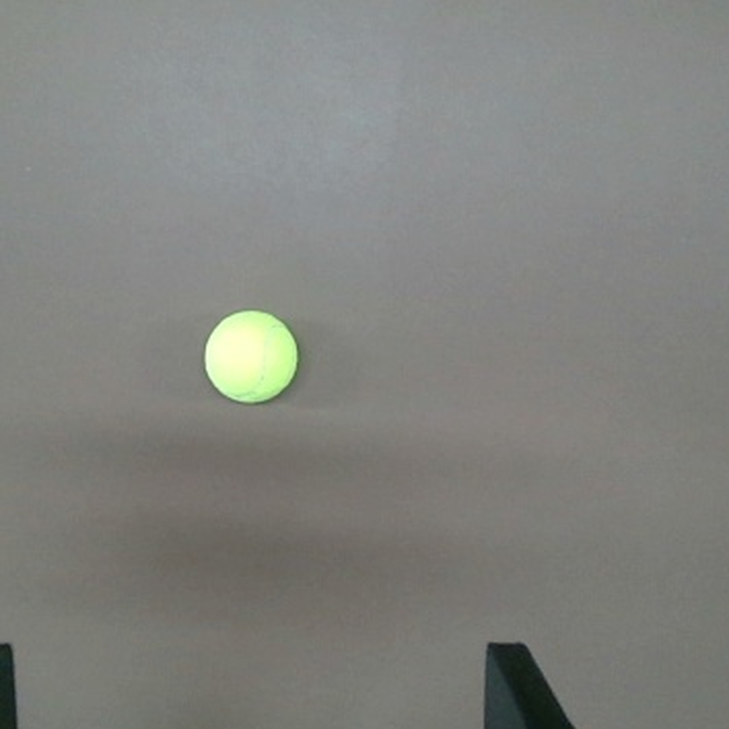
Give the horizontal offset in the image from the fingertips to the tennis ball. -> Left: 28 mm
Forward distance along the tool axis, fingertips to the tennis ball? -> About 397 mm
